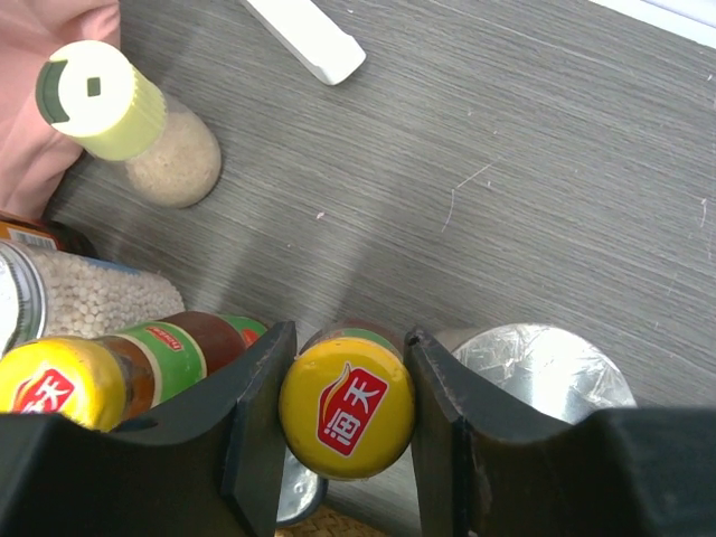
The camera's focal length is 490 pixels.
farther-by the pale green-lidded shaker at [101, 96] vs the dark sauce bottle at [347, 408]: 4 inches
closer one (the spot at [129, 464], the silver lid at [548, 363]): the spot at [129, 464]
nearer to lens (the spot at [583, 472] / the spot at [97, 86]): the spot at [583, 472]
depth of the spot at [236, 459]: 3 inches
